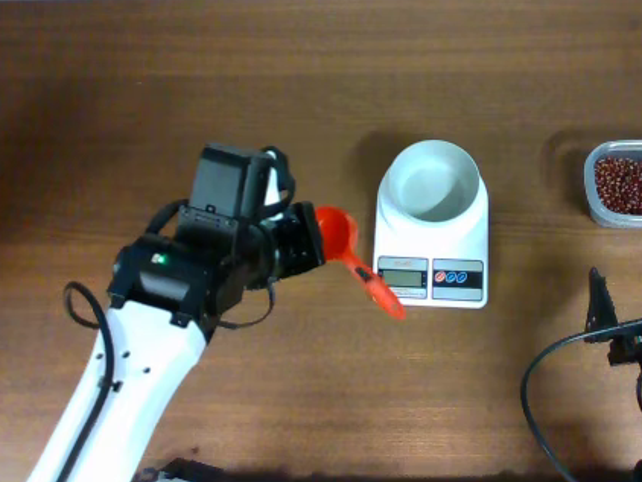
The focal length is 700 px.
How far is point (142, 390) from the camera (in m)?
0.458
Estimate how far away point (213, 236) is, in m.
0.553
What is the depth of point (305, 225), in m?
0.659
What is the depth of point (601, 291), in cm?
72.7
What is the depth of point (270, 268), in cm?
63.0
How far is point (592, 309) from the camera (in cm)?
75.2
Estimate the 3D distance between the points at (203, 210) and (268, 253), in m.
0.090
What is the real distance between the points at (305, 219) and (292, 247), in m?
0.029
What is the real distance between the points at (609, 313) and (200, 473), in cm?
44.4
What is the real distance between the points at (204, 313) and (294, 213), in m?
0.180
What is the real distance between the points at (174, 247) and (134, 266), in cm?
3.1
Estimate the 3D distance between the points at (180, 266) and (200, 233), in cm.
5.7
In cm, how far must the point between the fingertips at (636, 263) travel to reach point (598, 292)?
6.8
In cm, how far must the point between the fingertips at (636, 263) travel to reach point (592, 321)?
8.1
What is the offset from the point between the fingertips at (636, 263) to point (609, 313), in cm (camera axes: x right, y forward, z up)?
-4.8, -5.6, -4.6
